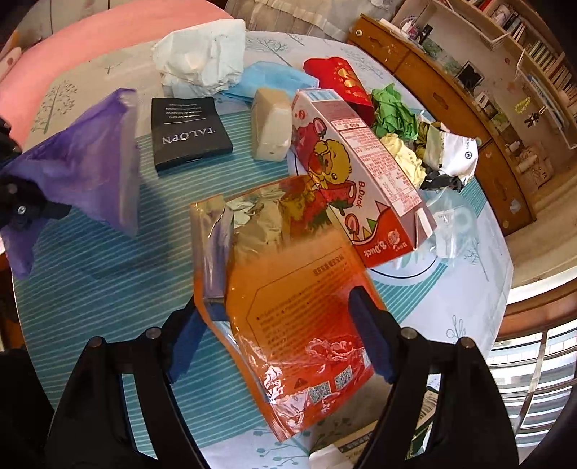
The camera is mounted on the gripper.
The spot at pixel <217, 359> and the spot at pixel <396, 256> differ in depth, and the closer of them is the spot at pixel <217, 359>.
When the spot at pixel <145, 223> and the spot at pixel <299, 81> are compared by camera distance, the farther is the spot at pixel <299, 81>.
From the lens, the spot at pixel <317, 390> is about 9.5cm away.
